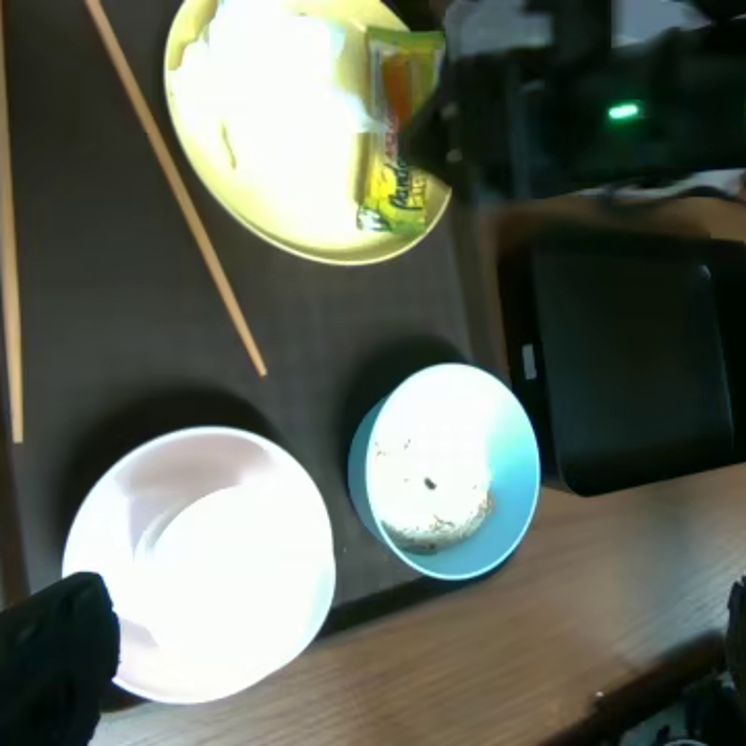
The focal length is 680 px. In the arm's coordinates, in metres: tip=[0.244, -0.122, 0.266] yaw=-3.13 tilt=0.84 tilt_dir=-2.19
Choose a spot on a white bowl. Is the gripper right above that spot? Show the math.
White bowl: pixel (202, 537)
Going straight down, the gripper lands at: (110, 535)
Gap right in the picture ≈ 0.044 m
Gap up in the picture ≈ -0.003 m
Picture right, in the arm's axes = (cos(yaw), sin(yaw)) = (cos(-3.13), sin(-3.13)) = (-1.000, -0.012)
Picture up, in the arm's axes = (-sin(yaw), cos(yaw)) = (0.012, -1.000)
Move = gap right * picture right + gap up * picture up = 0.044 * (-1.000, -0.012) + (-0.003) * (0.012, -1.000) = (-0.044, 0.002) m
Target = tip + move = (0.244, -0.122) + (-0.044, 0.002) = (0.200, -0.120) m
Length of the move = sqrt((-0.044)^2 + 0.002^2) = 0.044 m
Lined up (within 0.02 m)? 0.044 >= 0.02, so no
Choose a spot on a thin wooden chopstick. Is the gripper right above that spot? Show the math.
Thin wooden chopstick: pixel (208, 245)
Going straight down, the gripper lands at: (110, 535)
Gap right in the picture ≈ 0.039 m
Gap up in the picture ≈ 0.151 m
Picture right, in the arm's axes = (cos(yaw), sin(yaw)) = (cos(-3.13), sin(-3.13)) = (-1.000, -0.012)
Picture up, in the arm's axes = (-sin(yaw), cos(yaw)) = (0.012, -1.000)
Move = gap right * picture right + gap up * picture up = 0.039 * (-1.000, -0.012) + 0.151 * (0.012, -1.000) = (-0.037, -0.151) m
Target = tip + move = (0.244, -0.122) + (-0.037, -0.151) = (0.207, -0.273) m
Length of the move = sqrt((-0.037)^2 + (-0.151)^2) = 0.155 m
Lined up (within 0.02 m)? 0.155 >= 0.02, so no
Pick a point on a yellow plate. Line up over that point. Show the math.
Yellow plate: pixel (303, 220)
Going straight down, the gripper lands at: (110, 535)
Gap right in the picture ≈ 0.092 m
Gap up in the picture ≈ 0.178 m
Picture right, in the arm's axes = (cos(yaw), sin(yaw)) = (cos(-3.13), sin(-3.13)) = (-1.000, -0.012)
Picture up, in the arm's axes = (-sin(yaw), cos(yaw)) = (0.012, -1.000)
Move = gap right * picture right + gap up * picture up = 0.092 * (-1.000, -0.012) + 0.178 * (0.012, -1.000) = (-0.090, -0.179) m
Target = tip + move = (0.244, -0.122) + (-0.090, -0.179) = (0.154, -0.301) m
Length of the move = sqrt((-0.090)^2 + (-0.179)^2) = 0.200 m
Already lined up (within 0.02 m)? 0.200 >= 0.02, so no
